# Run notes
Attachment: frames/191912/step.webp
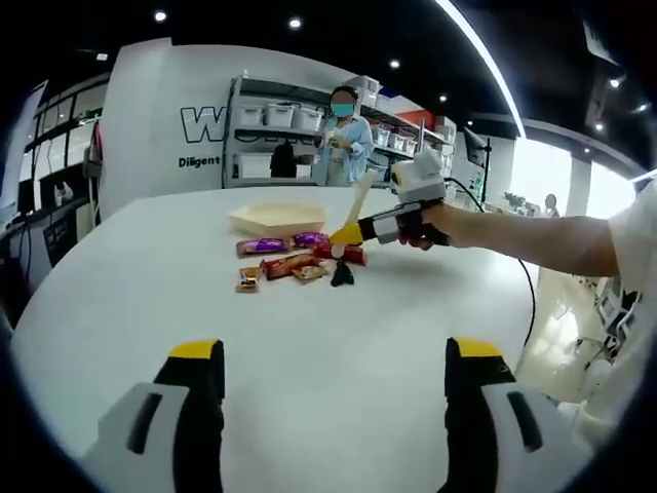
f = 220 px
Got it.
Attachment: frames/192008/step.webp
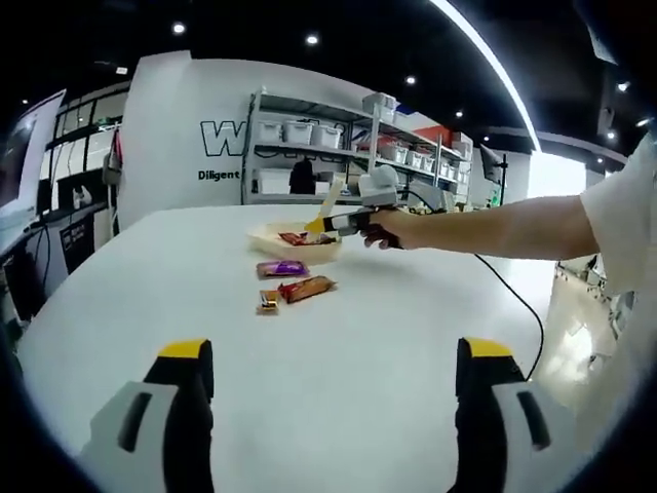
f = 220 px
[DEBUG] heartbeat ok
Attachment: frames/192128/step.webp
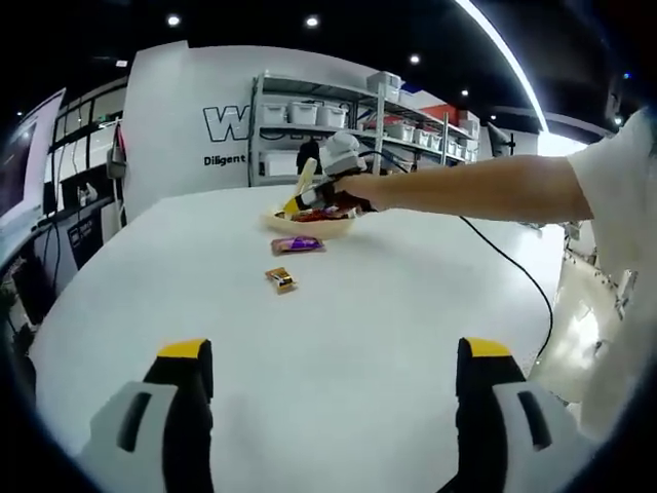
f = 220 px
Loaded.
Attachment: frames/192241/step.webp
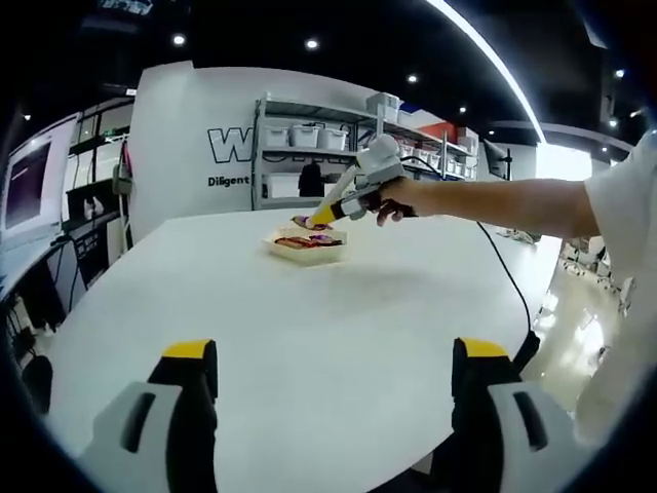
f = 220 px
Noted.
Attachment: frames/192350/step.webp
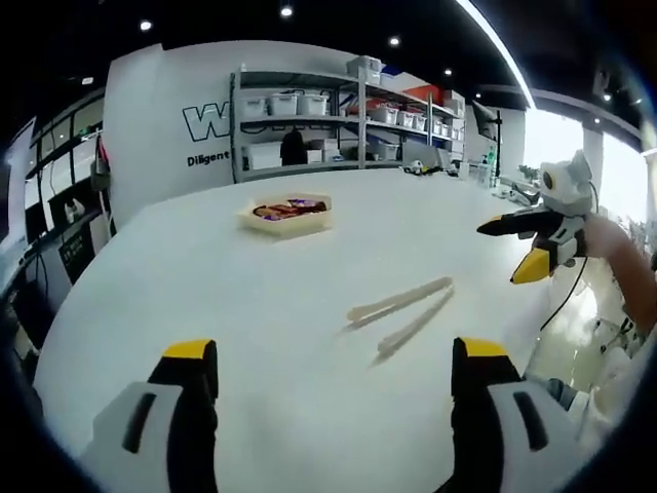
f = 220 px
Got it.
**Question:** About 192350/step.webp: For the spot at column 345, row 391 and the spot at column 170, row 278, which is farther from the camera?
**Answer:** The spot at column 170, row 278.

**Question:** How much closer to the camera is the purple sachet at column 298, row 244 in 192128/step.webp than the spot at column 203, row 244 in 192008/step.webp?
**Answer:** 9.6 centimetres.

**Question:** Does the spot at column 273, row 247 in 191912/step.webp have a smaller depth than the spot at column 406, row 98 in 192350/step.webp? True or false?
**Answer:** True.

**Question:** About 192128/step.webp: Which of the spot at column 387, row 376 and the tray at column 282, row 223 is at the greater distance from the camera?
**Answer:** The tray at column 282, row 223.

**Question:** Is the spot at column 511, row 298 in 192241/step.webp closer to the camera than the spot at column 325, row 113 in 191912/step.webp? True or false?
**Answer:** True.

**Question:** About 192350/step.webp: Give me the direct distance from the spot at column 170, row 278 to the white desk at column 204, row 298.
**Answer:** 9.7 centimetres.

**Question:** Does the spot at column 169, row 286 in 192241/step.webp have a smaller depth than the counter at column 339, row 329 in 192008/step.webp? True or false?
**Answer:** False.

